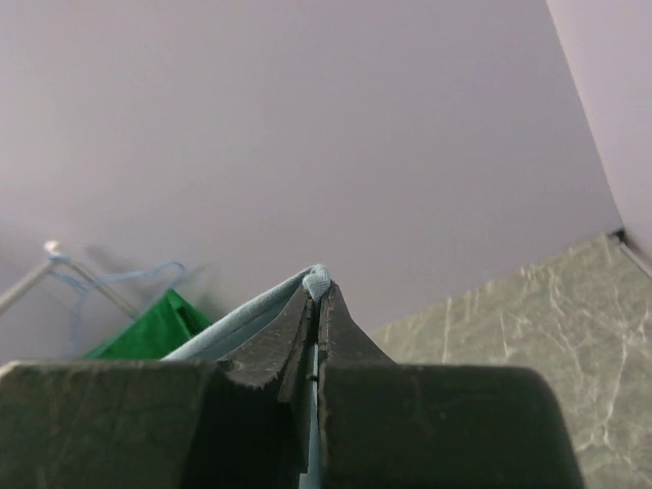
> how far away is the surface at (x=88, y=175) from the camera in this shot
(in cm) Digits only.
79.8
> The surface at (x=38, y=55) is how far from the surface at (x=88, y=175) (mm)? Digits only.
221
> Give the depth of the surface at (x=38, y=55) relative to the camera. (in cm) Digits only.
68.2
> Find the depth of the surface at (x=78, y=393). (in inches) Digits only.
1.3
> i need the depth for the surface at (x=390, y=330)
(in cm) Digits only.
91.9
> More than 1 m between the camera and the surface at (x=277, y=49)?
No
